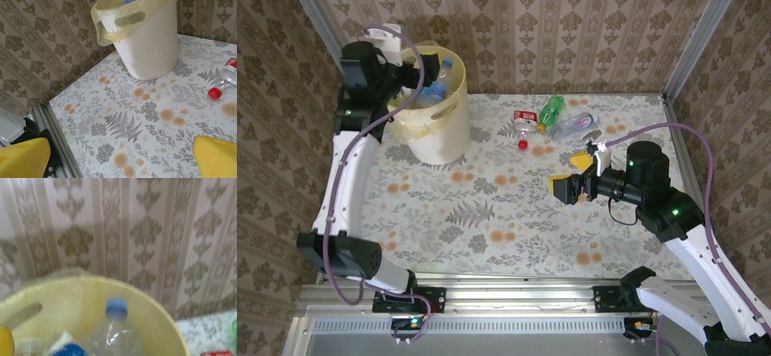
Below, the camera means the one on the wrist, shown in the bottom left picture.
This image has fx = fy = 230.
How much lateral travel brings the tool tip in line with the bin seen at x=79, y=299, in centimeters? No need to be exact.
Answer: 7 cm left
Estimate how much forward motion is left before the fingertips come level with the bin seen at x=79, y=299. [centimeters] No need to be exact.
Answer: 22 cm
